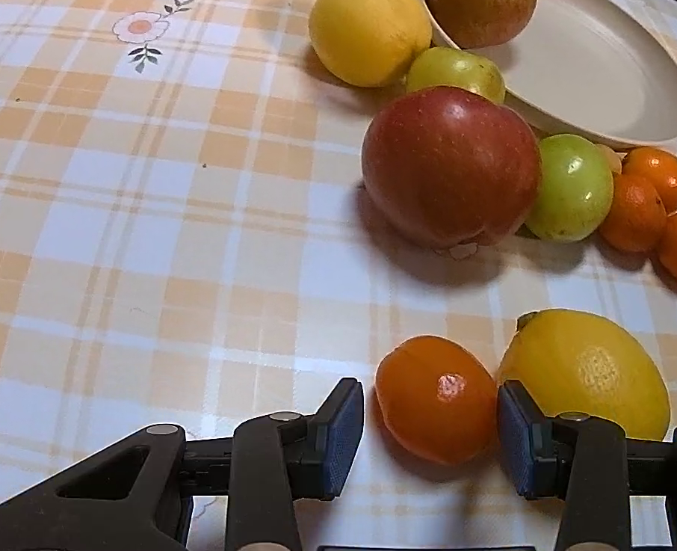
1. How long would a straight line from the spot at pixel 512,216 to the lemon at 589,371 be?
Best guess: 7.6 cm.
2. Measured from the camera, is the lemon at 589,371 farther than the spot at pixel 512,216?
no
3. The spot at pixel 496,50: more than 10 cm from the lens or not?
yes
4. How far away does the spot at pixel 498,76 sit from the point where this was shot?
23.5 cm, roughly.
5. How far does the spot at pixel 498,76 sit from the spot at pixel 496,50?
9.5 cm
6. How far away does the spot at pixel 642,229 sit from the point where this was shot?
It's 23.1 cm away.
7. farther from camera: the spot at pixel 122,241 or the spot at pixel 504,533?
Probably the spot at pixel 122,241.
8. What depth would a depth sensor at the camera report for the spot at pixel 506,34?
I'd estimate 28.4 cm.
